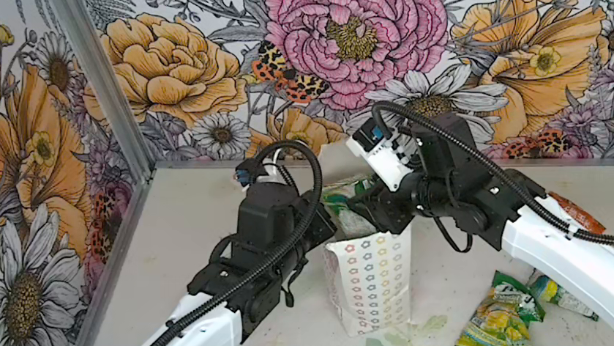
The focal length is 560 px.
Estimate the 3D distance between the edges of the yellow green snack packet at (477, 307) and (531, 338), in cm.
10.7
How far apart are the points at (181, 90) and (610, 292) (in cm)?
93.5
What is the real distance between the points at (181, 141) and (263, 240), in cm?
72.5
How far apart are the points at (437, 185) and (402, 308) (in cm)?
32.0
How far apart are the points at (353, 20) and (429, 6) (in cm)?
14.1
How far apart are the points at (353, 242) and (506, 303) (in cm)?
33.3
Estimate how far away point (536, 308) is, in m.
0.95
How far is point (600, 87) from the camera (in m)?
1.13
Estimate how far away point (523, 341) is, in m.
0.92
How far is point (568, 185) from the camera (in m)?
1.21
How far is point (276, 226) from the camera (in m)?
0.62
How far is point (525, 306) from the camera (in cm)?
95.8
